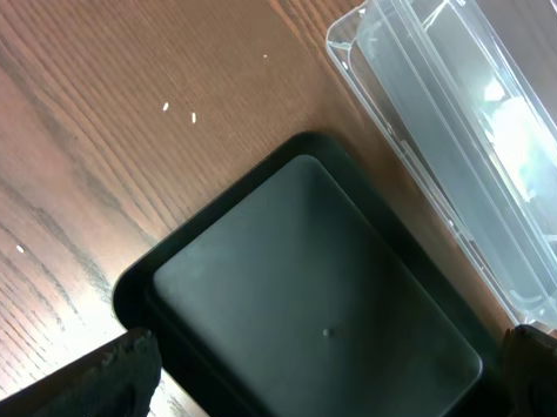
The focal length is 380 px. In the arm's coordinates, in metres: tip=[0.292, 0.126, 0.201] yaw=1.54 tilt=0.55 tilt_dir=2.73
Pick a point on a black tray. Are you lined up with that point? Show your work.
Black tray: at (294, 298)
Where the gripper would land: (267, 269)
Error right in the picture ≈ 0.022 m
Error up in the picture ≈ -0.023 m
Picture right, in the arm's axes = (cos(yaw), sin(yaw)) = (cos(1.54), sin(1.54)) = (0.031, 1.000)
Picture up, in the arm's axes = (-sin(yaw), cos(yaw)) = (-1.000, 0.031)
Move = error right × picture right + error up × picture up = 0.022 × (0.031, 1.000) + (-0.023) × (-1.000, 0.031) = (0.024, 0.021) m
Goal = tip + move = (0.292, 0.126) + (0.024, 0.021) = (0.316, 0.147) m
Length of the move = √(0.024² + 0.021²) = 0.032 m
Lined up (within 0.02 m)? 0.032 ≥ 0.02, so no
